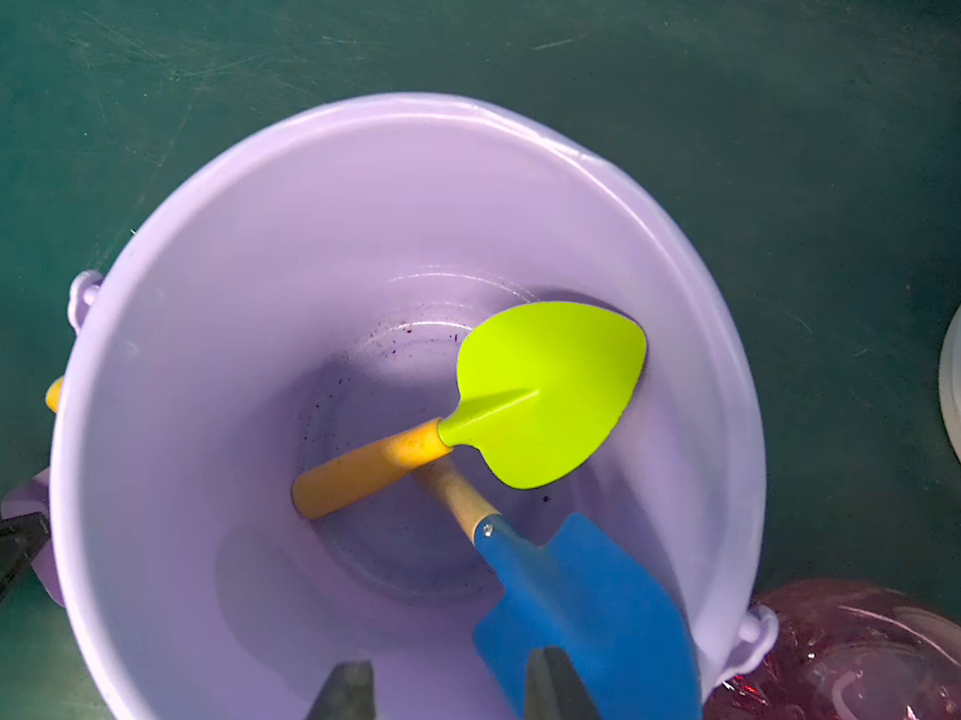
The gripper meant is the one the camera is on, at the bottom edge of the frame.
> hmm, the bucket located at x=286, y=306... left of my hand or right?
left
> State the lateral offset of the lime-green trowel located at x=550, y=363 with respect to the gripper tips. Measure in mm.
51 millimeters to the right.
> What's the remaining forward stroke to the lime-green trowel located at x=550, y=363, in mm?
153 millimeters ahead.
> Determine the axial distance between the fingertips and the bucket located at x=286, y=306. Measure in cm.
The bucket located at x=286, y=306: 18.3 centimeters.
